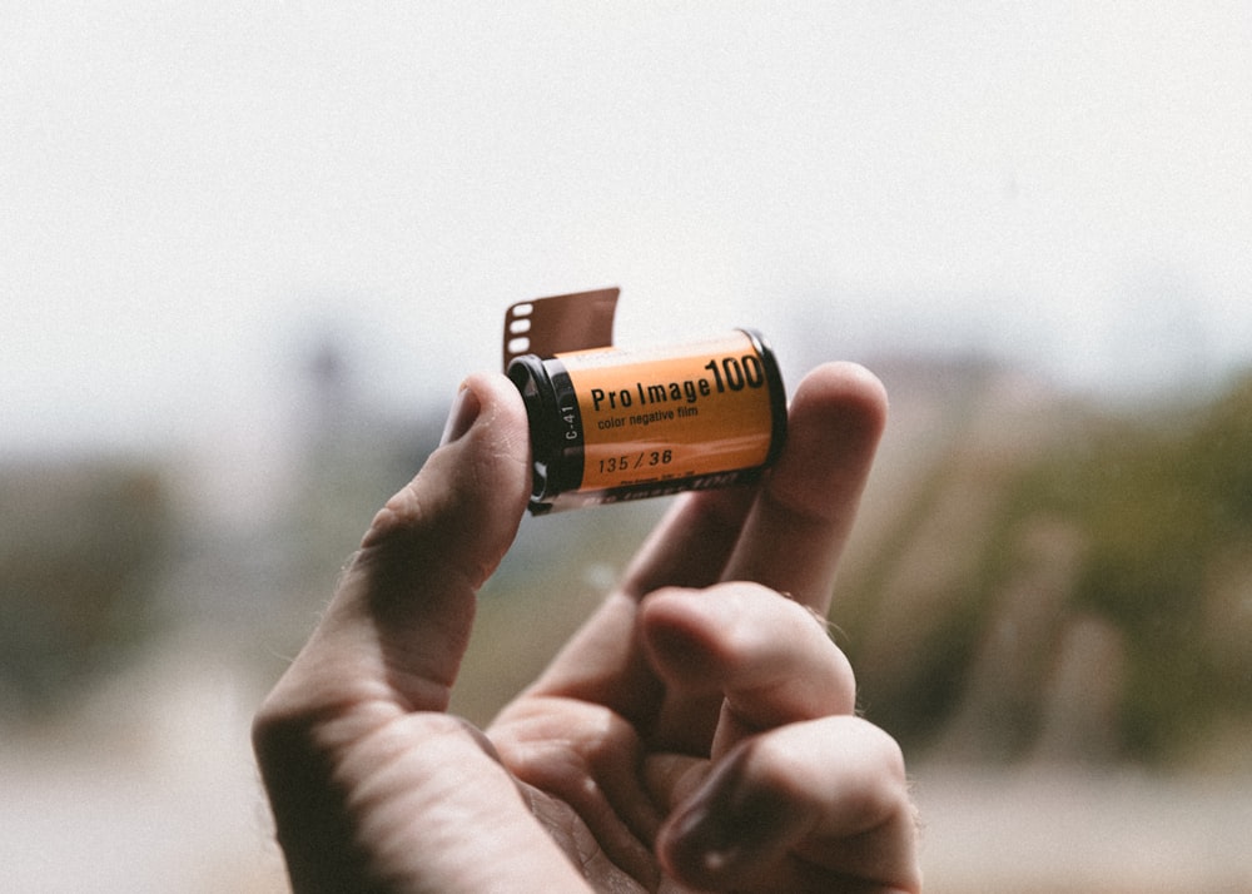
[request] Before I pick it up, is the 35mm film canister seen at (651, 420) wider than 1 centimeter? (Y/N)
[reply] Y
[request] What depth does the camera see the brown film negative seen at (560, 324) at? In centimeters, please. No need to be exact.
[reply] ~26 centimeters
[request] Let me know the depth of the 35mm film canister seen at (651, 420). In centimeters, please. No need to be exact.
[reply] ~24 centimeters
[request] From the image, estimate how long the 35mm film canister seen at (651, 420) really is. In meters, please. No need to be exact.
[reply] ~0.05 meters
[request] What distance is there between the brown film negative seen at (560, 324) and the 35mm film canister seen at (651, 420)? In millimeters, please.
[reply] ~33 millimeters
